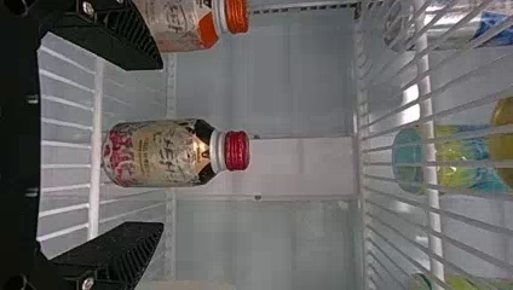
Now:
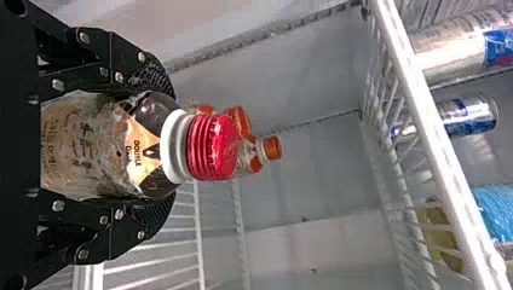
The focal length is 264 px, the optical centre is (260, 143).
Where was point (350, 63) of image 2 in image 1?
out of view
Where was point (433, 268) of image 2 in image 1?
[442, 204]
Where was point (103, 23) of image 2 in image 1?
out of view
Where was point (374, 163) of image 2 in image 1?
[360, 78]
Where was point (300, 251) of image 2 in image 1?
[246, 174]
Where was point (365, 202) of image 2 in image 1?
[337, 126]
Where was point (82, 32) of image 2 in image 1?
moved
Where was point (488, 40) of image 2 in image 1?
out of view
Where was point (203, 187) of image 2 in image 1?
hidden
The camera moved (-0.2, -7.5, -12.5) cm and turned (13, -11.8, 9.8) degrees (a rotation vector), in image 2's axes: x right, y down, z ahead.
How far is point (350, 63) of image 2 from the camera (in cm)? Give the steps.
Match in image 1: out of view, so can't triangulate
Depth by eye ≈ 35.6 cm
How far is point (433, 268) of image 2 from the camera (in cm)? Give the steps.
Match in image 1: (442, 204)
Lens distortion: small
Corrected for the turn = (442, 204) rotated by (-13, 11.8, -9.8) degrees = (574, 244)
Disparity in x = 574 - 433 = 141 px
Pixels from centre = 574 - 260 = 314 px
Depth = (focal length * move right - pixels from centre * move ahead) / disparity = (264 * (-0.2) - 314 * (-12.5)) / 141 = (-52.8 - (-3925)) / 141 = 3872.2 / 141 = 27.5 cm
